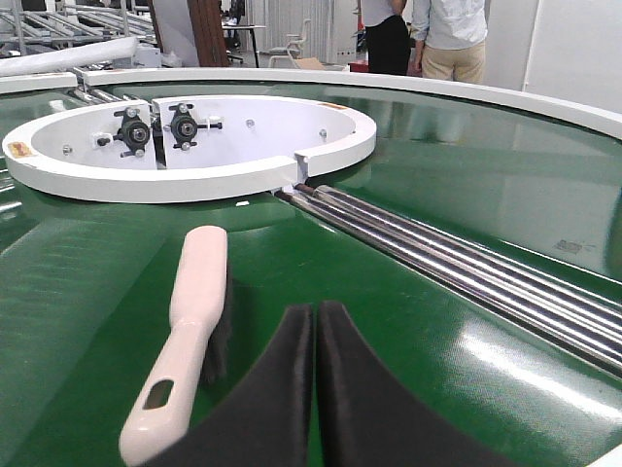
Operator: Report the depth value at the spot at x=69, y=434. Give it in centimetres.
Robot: 29.6 cm from the camera.
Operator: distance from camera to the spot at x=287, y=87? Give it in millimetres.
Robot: Its depth is about 1568 mm.
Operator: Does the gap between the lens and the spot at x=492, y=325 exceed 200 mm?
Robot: yep
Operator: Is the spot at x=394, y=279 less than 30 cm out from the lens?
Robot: nope
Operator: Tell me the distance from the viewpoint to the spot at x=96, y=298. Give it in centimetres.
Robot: The spot at x=96, y=298 sits about 43.3 cm away.
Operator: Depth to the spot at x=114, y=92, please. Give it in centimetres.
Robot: I'd estimate 138.6 cm.
